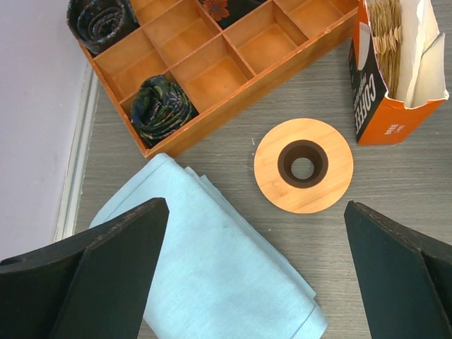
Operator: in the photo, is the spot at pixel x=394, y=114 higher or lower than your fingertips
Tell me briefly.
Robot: The spot at pixel x=394, y=114 is higher in the photo.
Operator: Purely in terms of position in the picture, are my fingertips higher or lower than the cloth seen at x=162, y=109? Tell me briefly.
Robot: In the picture, the fingertips appear lower than the cloth seen at x=162, y=109.
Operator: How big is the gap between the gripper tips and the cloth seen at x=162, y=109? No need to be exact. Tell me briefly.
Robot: About 26 cm.
